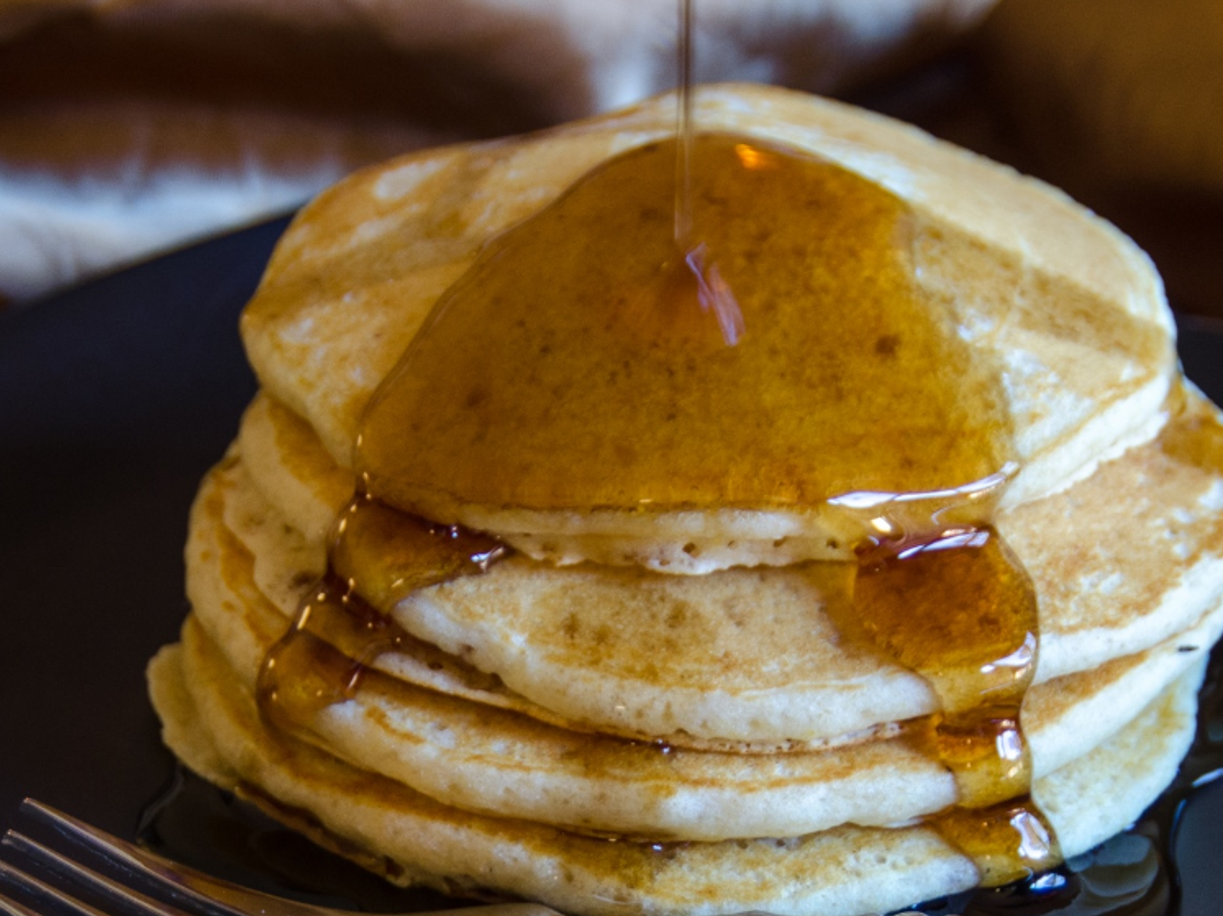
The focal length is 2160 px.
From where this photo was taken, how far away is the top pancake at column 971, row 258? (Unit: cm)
Approximately 27.6cm

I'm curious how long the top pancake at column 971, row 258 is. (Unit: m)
Approximately 0.117m

